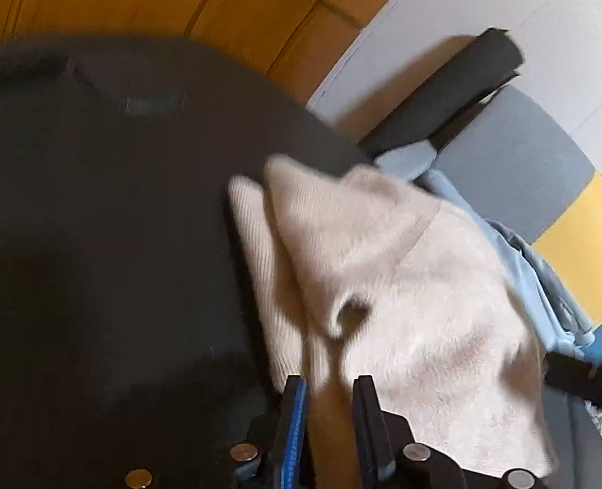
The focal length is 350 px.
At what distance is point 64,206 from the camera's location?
0.182m

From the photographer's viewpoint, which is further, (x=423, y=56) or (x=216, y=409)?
(x=423, y=56)

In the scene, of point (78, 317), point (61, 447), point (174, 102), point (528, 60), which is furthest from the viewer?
point (528, 60)

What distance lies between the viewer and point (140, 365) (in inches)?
5.76

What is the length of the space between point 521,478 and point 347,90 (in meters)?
1.262

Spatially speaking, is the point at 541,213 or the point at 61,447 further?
the point at 541,213

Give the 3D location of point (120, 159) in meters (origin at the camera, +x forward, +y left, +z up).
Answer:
(0.236, 0.139, 0.069)

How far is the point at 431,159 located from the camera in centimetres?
85.1

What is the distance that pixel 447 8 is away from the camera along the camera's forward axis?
879 millimetres

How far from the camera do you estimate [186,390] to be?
0.148 meters

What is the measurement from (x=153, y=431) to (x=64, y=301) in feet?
0.263

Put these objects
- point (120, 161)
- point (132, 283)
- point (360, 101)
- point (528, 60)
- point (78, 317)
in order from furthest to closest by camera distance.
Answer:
point (360, 101) → point (528, 60) → point (120, 161) → point (132, 283) → point (78, 317)

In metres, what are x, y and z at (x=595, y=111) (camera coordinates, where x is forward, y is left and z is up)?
(0.770, -0.948, 0.495)

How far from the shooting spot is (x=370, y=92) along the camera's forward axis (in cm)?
111.7

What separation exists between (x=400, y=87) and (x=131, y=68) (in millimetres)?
955

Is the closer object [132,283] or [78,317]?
[78,317]

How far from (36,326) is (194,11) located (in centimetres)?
63.5

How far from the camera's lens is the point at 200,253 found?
0.215 m

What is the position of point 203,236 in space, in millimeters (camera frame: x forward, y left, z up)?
(227, 66, 6)

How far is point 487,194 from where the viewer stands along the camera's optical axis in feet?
2.676

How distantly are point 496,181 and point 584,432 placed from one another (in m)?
0.657

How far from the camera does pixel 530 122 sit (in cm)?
74.6

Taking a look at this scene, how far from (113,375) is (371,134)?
968 millimetres
